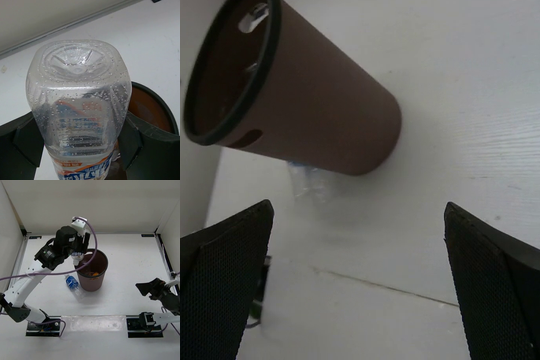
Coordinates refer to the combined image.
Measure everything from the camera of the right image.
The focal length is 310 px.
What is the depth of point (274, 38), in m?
0.286
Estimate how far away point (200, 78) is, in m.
0.405
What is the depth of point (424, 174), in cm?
43.5
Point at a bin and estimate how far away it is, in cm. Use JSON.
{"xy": [308, 100], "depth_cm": 33.1}
